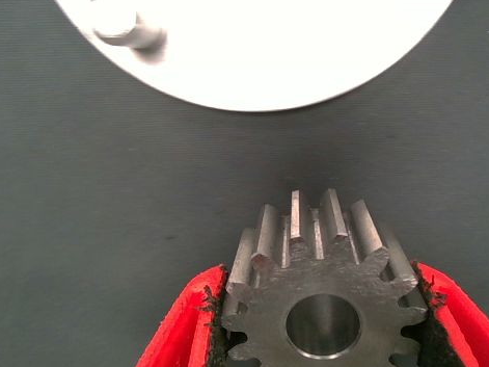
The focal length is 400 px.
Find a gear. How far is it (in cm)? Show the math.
Pixel: (348, 312)
Edge pixels: (229, 277), (423, 320)
Span in the image = √((423 − 229)² + (320 − 277)²) = 199 px
Physical span ≈ 4.0 cm
Distance = focal length × physical span / span in the image = 400 × 4.0 / 199 = 8.0 cm
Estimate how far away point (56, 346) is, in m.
0.16
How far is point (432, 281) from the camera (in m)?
0.08
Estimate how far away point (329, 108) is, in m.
0.13
